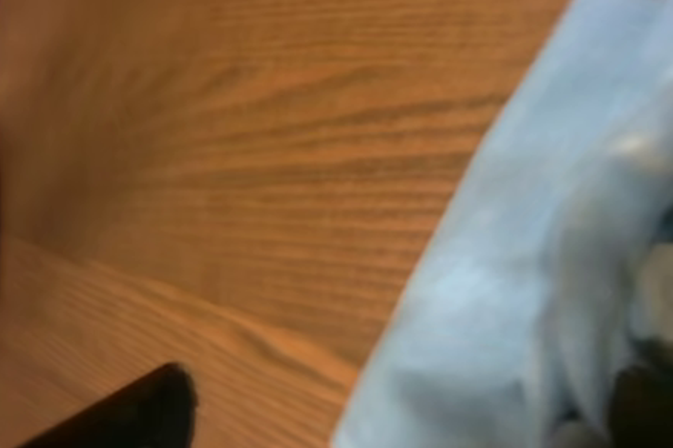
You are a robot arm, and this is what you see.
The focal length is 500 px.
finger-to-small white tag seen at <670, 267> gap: 9.2 cm.
